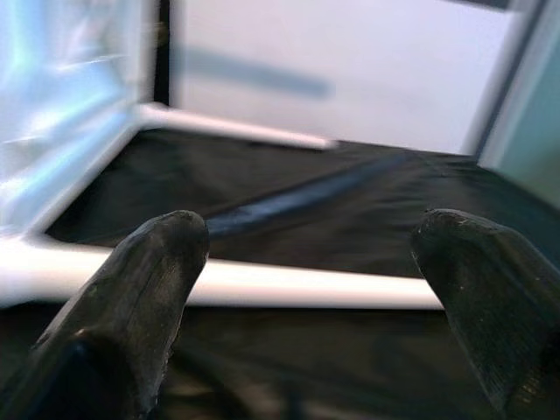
<question>From the viewpoint of this shot, is pixel <476, 240> under 2 inches away?
[A] Yes
[B] No</question>
<answer>B</answer>
<question>Range to pixel <496, 155>?
[A] 38 inches
[B] 20 inches</question>
<answer>A</answer>
<question>What distance is pixel <526, 61> from the camera at?
[A] 77 inches
[B] 52 inches
[C] 116 inches
[D] 35 inches</question>
<answer>D</answer>
<question>Less than 4 inches from the camera: is that where pixel <539, 309> is?
[A] Yes
[B] No</question>
<answer>A</answer>
<question>What's the straight distance from pixel <476, 240> over to pixel <496, 155>?
[A] 42 inches
[B] 66 inches
[C] 103 inches</question>
<answer>A</answer>
